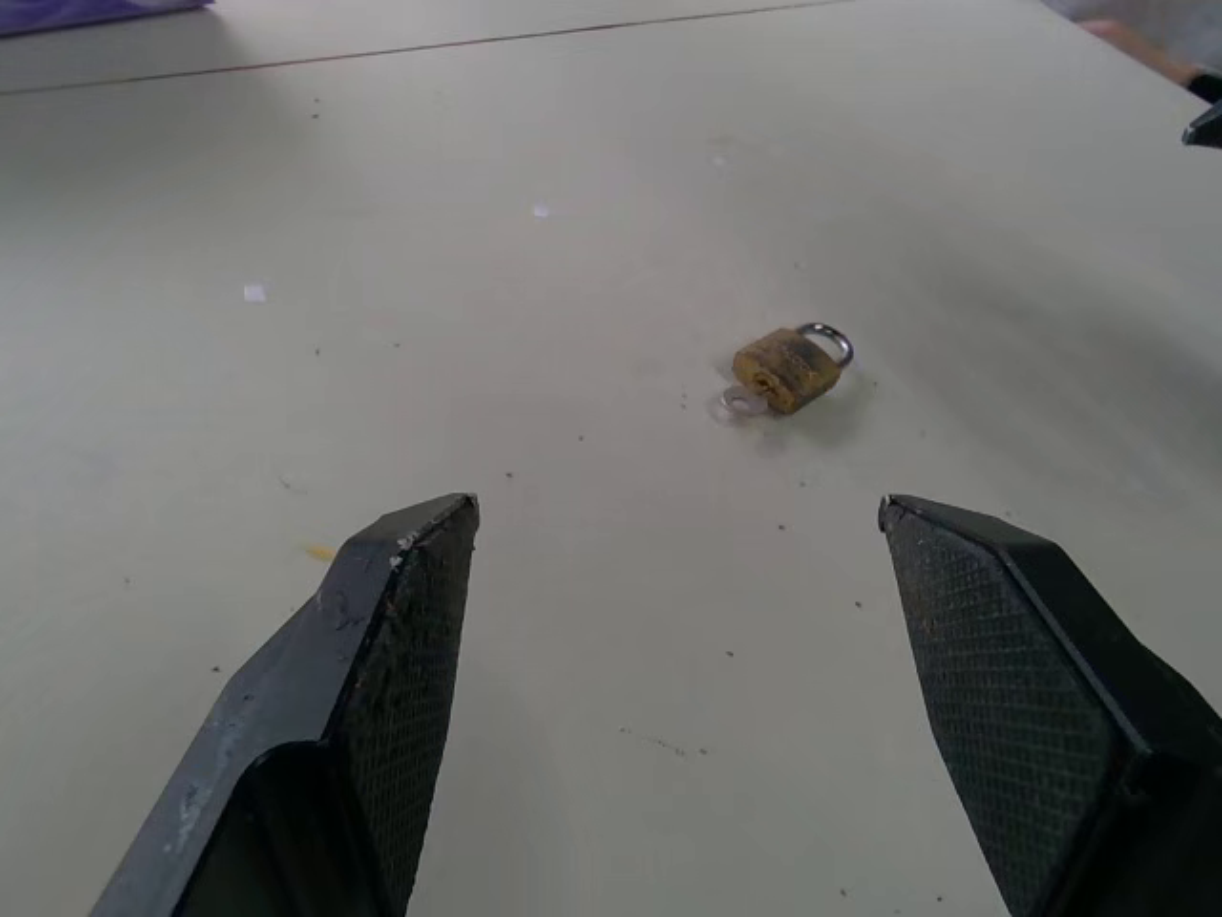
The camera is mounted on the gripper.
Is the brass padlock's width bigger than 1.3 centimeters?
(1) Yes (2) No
1

